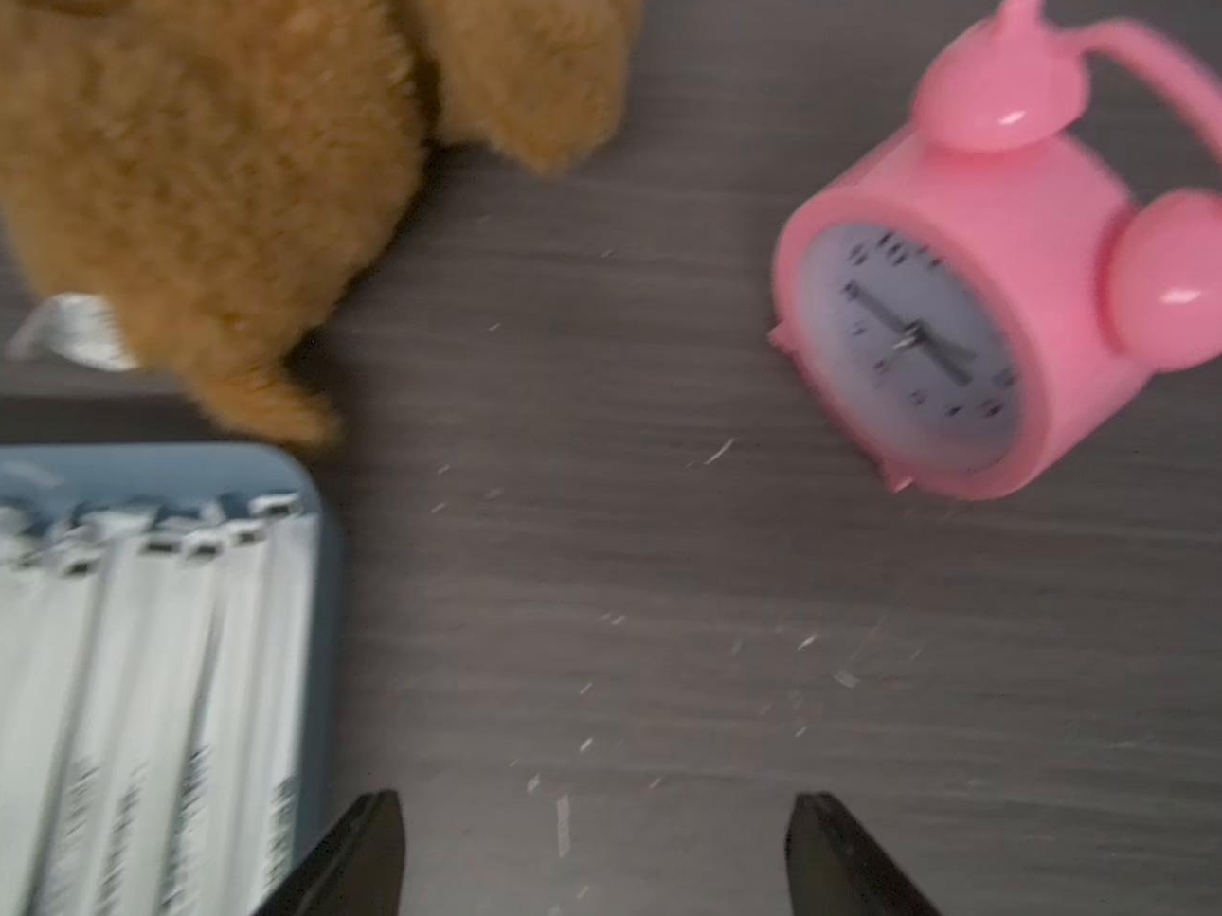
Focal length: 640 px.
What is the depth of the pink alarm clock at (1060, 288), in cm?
16.0
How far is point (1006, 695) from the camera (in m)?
0.222
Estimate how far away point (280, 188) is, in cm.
18.8
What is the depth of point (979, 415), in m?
0.193
